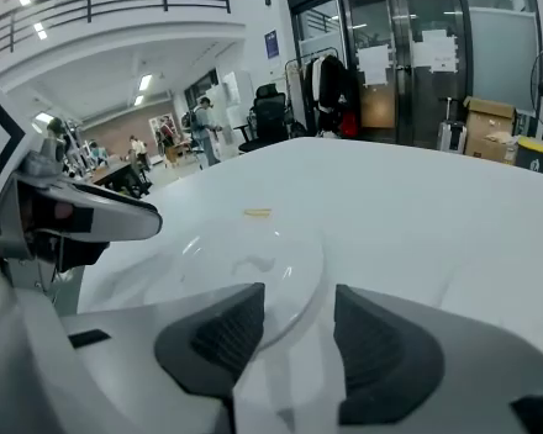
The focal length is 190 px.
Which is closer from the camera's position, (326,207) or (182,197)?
(326,207)

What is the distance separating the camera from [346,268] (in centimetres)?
14.2

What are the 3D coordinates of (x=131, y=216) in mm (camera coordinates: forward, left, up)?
(147, 122, -2)

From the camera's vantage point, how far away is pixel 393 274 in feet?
0.410

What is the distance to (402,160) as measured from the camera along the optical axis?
27.9 cm

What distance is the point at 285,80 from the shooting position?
8.689 ft

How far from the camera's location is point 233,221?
0.759 feet

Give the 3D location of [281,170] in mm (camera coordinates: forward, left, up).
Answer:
(353, -19, 89)

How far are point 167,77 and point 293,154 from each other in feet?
19.098

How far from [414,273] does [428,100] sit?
2.784 meters

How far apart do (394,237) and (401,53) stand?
9.424 ft

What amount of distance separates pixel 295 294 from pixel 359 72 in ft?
10.189

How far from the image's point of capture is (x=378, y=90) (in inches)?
77.90

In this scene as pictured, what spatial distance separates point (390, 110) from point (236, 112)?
2.826 meters

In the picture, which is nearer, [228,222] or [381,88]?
[228,222]

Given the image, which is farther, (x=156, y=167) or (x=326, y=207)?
(x=156, y=167)

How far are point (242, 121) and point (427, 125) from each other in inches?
126.83

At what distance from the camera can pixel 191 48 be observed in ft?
9.204

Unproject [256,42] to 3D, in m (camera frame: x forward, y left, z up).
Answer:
(2.597, 0.411, 3.166)

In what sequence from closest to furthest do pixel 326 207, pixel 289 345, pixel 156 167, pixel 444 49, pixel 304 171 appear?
pixel 289 345 → pixel 326 207 → pixel 304 171 → pixel 444 49 → pixel 156 167

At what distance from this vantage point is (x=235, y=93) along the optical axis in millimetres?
3257

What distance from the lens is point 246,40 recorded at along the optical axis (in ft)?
8.883

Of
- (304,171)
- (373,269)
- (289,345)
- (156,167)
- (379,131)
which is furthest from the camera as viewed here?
(156,167)
